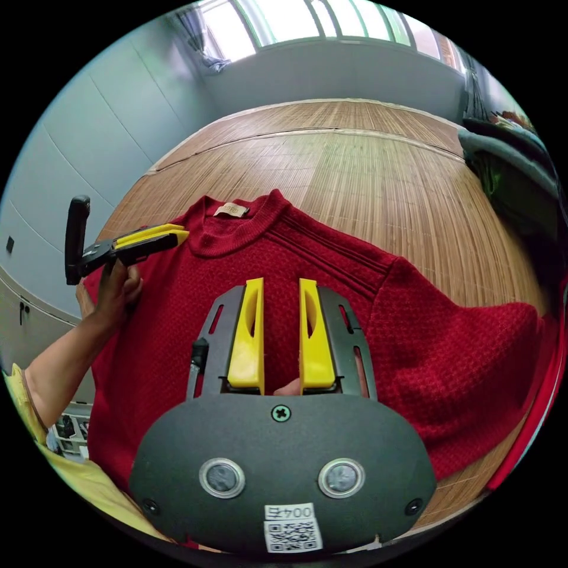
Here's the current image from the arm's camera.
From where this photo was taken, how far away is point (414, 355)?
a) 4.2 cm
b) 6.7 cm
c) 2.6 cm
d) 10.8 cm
d
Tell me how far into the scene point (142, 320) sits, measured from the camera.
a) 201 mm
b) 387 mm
a
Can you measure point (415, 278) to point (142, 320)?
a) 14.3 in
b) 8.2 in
a
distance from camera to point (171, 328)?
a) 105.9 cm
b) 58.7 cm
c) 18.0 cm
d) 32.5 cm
c
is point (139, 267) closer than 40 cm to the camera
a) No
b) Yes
b
